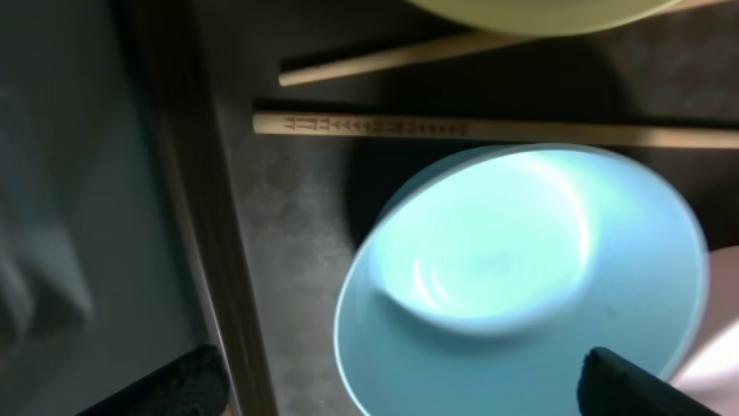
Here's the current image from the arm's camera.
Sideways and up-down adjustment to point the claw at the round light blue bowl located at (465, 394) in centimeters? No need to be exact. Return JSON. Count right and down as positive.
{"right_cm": 3, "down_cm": 6}
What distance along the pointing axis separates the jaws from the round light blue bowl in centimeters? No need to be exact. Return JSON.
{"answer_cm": 5}
